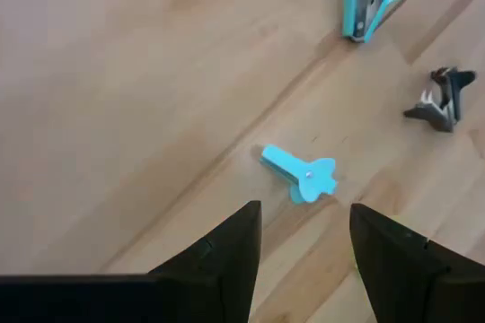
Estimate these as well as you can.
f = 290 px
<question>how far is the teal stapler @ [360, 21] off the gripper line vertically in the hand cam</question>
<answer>Offset is 8.4 centimetres up.</answer>
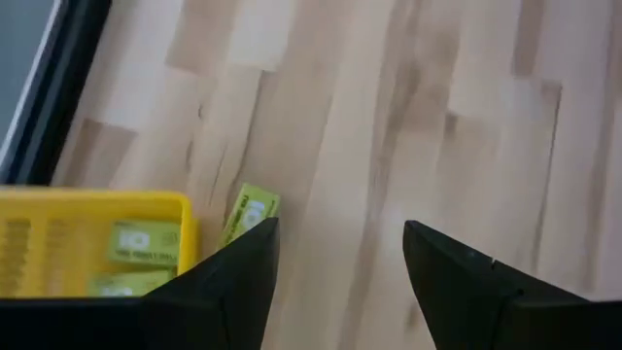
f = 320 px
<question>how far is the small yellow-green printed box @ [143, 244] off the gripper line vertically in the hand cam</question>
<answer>Offset is 6.5 centimetres down.</answer>
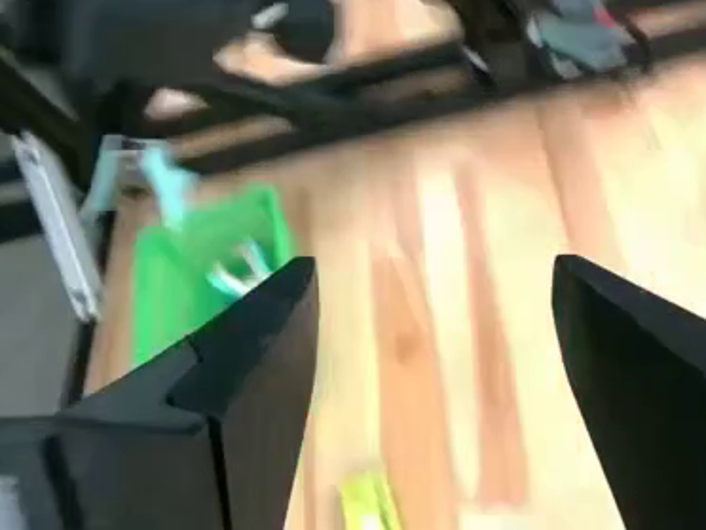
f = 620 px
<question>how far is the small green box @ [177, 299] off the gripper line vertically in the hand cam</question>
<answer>Offset is 17.7 centimetres down.</answer>
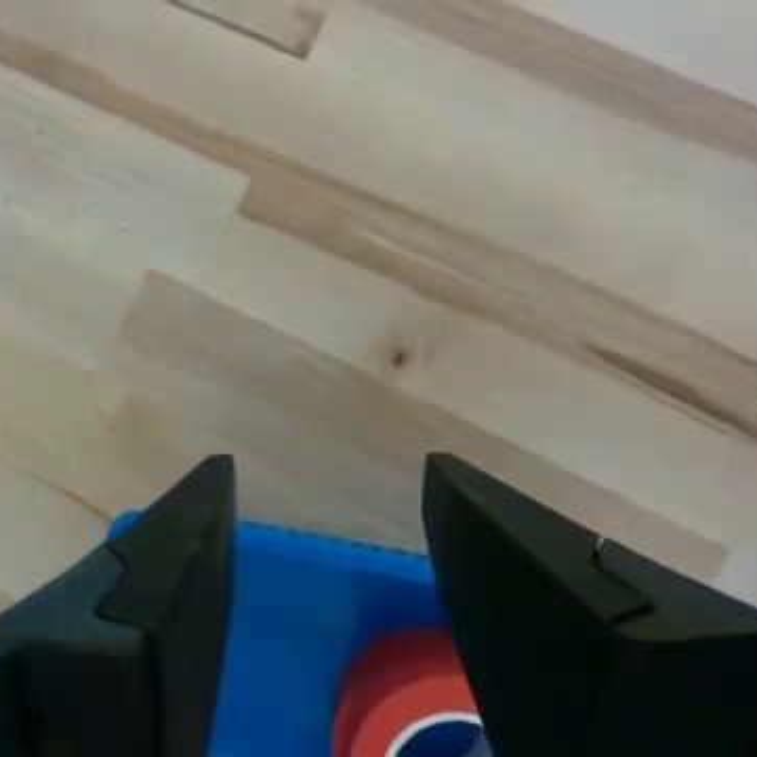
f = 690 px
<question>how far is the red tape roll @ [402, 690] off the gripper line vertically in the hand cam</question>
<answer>Offset is 10.1 centimetres down.</answer>
